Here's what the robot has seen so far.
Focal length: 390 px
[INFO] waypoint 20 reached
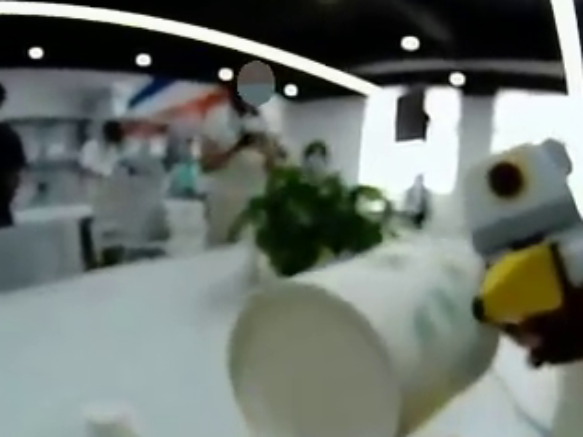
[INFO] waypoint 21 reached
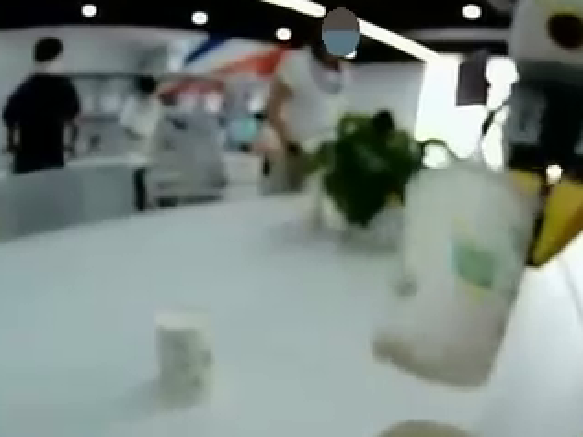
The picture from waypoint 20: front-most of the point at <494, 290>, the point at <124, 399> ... the point at <494, 290>
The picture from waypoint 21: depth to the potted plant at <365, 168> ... 81.4 cm
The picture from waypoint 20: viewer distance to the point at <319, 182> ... 93.7 cm
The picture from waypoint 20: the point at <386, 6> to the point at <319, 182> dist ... 363.6 cm
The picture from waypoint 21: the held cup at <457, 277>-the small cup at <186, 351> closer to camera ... the held cup
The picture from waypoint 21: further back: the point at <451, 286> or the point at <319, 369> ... the point at <319, 369>
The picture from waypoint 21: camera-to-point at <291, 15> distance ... 571.8 cm
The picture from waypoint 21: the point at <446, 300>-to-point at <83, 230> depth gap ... 86.2 cm
